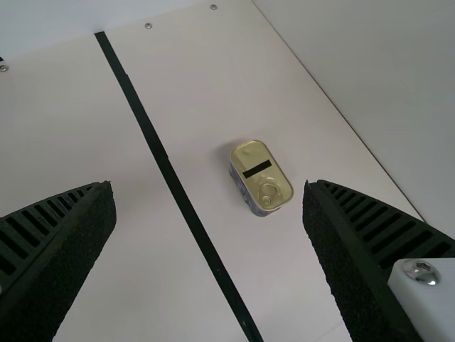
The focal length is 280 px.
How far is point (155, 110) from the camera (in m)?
0.458
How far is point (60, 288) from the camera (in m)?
0.075
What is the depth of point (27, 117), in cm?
43.3
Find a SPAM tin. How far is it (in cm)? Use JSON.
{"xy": [252, 154], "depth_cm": 39.1}
